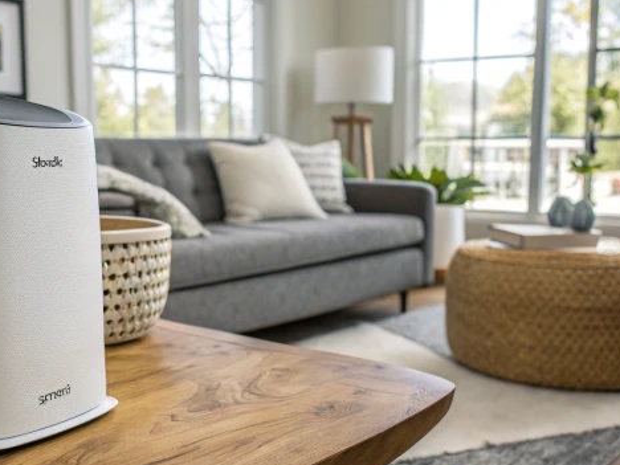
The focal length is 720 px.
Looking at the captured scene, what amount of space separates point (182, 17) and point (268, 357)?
3345 millimetres

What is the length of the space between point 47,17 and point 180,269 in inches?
60.9

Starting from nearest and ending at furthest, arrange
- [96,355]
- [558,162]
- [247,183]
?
[96,355], [247,183], [558,162]

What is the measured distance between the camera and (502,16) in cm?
459

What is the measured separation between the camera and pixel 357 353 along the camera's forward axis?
2.56m

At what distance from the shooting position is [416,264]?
3263 millimetres

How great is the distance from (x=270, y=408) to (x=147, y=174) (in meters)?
2.25

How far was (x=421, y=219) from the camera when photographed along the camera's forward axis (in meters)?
3.29

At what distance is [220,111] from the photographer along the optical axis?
13.7 feet

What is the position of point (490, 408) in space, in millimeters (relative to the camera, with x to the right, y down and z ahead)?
(491, 480, 2021)

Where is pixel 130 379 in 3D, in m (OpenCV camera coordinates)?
(-0.18, 0.15, 0.72)

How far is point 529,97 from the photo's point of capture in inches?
179

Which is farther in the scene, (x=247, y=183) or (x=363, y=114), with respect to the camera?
(x=363, y=114)

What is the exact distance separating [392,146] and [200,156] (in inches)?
83.7

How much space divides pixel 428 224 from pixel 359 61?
126 cm

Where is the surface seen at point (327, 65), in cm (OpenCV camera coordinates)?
(10, -98, 420)

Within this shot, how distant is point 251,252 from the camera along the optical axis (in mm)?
2395

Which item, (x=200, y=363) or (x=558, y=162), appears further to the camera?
(x=558, y=162)

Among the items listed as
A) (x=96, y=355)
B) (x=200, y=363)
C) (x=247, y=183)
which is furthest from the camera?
(x=247, y=183)

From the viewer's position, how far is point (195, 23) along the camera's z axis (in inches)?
153

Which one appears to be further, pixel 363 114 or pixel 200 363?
pixel 363 114

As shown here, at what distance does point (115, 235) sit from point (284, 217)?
220cm

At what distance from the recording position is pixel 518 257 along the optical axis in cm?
221
